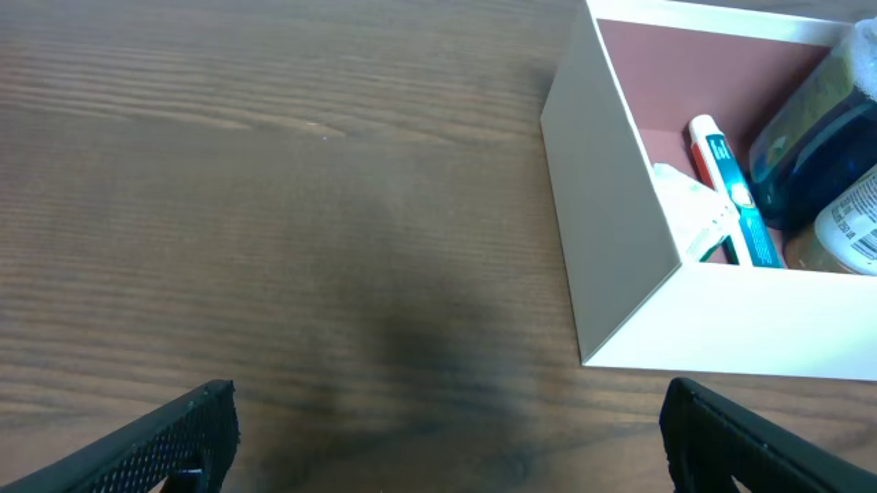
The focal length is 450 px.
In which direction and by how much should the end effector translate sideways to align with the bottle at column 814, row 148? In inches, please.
right: 8.1 in
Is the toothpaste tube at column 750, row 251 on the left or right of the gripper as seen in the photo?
right
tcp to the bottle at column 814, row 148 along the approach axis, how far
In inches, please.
6.8 in
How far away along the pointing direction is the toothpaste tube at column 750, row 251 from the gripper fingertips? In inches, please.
6.2 in
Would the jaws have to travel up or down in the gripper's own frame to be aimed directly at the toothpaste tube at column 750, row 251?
down
